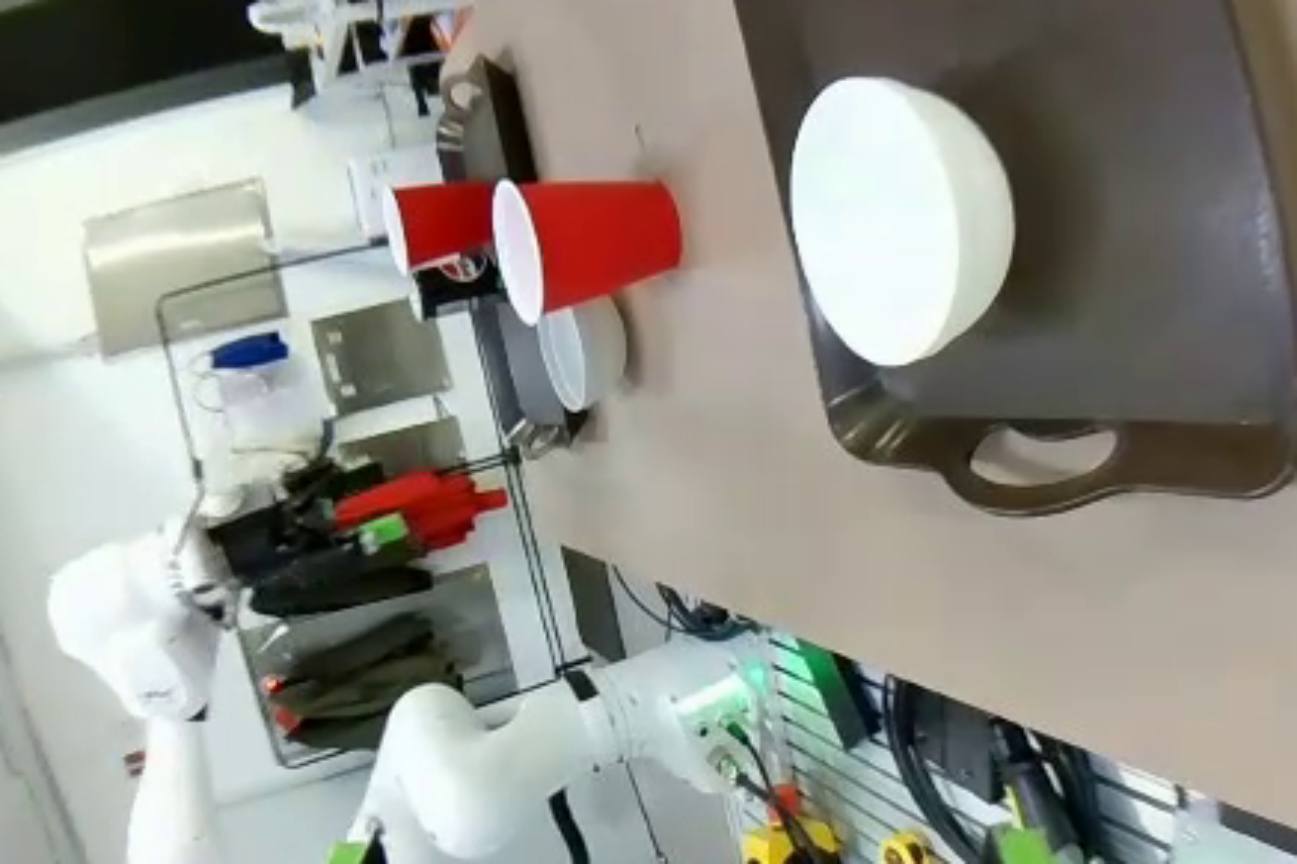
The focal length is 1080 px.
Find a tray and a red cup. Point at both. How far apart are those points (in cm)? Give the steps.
Tray: at (1061, 4), depth ≈ 33.3 cm
Red cup: at (574, 241), depth ≈ 66.2 cm
Difference across the image ≈ 20.0 cm
Depth difference = 66.2 - 33.3 = 32.9 cm
Total distance = √(difference across the image² + depth difference²) = √(20.0² + 32.9²) = 38.5 cm
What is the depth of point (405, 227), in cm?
104.1
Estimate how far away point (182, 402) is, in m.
4.284
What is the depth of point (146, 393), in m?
4.238
